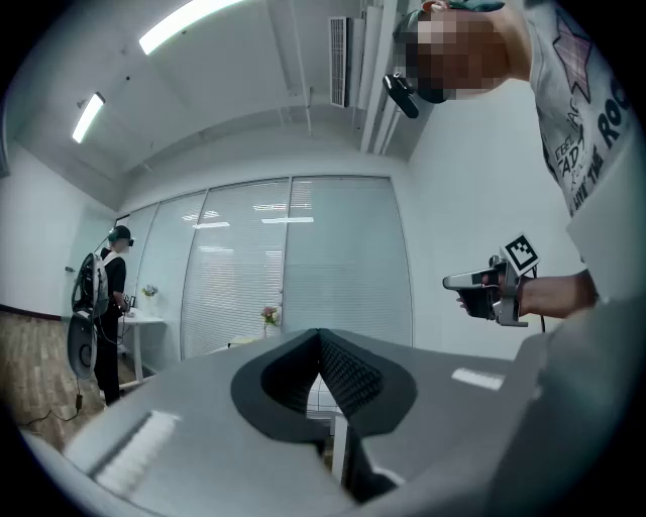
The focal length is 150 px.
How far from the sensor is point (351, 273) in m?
1.279

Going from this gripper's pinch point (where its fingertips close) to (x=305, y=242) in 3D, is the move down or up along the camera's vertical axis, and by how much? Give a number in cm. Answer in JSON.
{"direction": "up", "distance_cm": 17.8}

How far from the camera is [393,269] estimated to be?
4.185ft

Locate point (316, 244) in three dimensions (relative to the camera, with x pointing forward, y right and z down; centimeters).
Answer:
(136.5, -4.8, -10.5)

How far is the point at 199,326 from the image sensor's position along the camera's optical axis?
3.895 feet

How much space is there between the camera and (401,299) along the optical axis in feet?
3.937

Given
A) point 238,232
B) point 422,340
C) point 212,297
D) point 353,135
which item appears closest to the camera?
point 422,340

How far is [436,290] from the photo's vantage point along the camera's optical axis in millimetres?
1200

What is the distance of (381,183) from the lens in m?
1.552

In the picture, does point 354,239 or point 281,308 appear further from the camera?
point 354,239

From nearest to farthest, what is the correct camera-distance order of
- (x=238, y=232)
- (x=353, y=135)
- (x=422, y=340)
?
(x=422, y=340) → (x=238, y=232) → (x=353, y=135)

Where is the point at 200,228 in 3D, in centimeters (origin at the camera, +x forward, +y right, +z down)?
(149.8, -142.5, -32.7)

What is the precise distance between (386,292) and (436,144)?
5.031 feet

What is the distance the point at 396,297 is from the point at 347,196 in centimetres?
108.7

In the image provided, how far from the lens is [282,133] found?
1886 mm

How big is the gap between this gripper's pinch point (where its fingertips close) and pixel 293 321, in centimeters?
120.0

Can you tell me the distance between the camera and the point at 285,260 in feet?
4.368

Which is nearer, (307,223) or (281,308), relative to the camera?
(281,308)

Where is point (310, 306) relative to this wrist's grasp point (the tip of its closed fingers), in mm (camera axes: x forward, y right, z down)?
(1104, -102, 359)

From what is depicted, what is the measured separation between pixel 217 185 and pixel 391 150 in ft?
7.678

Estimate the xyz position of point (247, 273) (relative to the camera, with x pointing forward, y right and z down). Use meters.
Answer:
(1.315, -0.680, 0.154)

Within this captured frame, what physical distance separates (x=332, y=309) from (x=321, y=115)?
2.635 metres

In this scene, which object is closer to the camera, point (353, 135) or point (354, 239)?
point (354, 239)

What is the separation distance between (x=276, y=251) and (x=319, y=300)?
584mm

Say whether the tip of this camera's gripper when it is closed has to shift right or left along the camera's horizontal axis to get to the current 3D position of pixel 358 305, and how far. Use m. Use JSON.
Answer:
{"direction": "right", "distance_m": 0.297}

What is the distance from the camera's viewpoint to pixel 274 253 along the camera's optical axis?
53.26 inches

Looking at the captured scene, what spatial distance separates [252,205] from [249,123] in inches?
66.61
